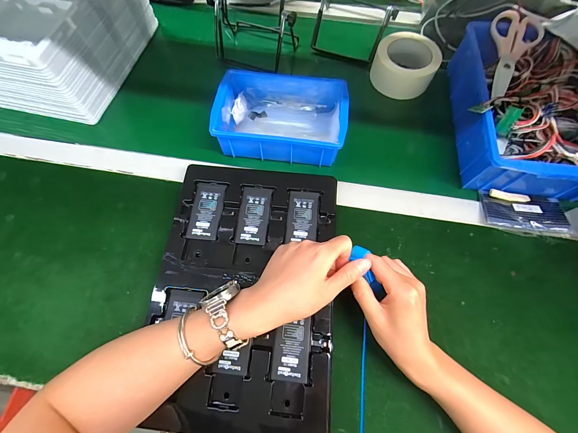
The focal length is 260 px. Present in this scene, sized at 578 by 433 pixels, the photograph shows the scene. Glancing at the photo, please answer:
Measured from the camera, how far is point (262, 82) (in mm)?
460

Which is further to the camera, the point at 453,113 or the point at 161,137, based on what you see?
the point at 161,137

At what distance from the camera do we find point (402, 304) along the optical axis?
267 mm

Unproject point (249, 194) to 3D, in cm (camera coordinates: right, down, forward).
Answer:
(-5.8, -3.2, 39.1)

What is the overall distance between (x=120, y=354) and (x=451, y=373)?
0.343 metres

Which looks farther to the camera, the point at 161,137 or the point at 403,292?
the point at 161,137

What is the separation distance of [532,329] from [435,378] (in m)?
0.176

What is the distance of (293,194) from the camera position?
390mm

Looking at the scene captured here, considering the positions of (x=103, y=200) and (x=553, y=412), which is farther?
(x=103, y=200)

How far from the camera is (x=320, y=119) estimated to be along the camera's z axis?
1.511 feet

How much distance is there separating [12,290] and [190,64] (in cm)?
48.6

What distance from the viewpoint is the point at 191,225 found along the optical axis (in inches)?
14.79

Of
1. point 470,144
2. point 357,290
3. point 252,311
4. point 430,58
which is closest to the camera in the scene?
point 252,311

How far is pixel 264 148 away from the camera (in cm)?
41.2

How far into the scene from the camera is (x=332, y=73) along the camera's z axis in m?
0.553

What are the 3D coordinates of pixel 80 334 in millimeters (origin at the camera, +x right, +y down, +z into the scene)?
(-267, 151, 340)

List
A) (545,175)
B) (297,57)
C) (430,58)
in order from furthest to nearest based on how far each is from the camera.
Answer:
(297,57), (430,58), (545,175)

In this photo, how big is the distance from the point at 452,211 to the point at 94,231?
1.776 ft

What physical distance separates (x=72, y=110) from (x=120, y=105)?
0.288 ft

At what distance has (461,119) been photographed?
44.3cm

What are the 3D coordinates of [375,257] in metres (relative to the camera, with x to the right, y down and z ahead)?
(0.098, 0.046, 0.297)

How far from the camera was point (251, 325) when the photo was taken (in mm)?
263

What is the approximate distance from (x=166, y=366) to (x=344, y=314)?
0.693 feet
